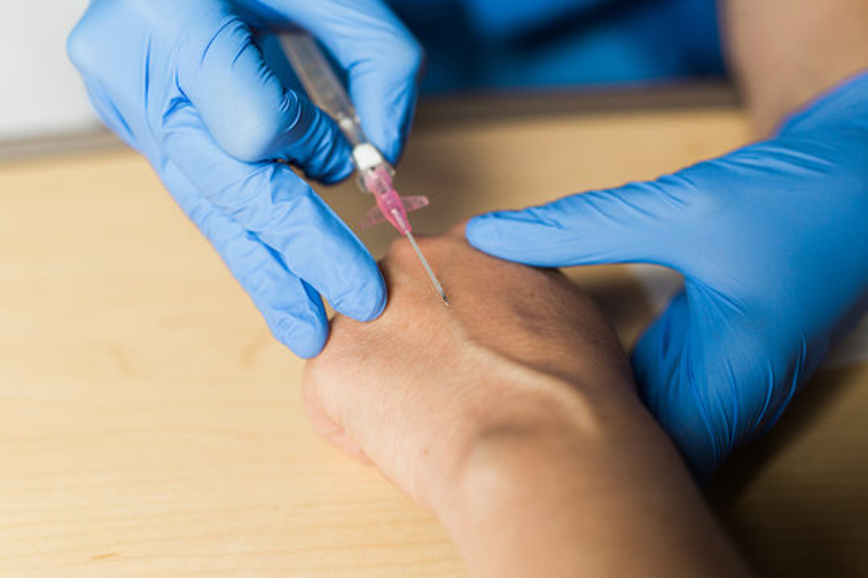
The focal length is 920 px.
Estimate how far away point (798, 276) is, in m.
0.25
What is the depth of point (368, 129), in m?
0.30
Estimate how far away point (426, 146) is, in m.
0.36
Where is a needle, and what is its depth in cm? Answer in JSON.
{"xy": [426, 267], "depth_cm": 26.2}
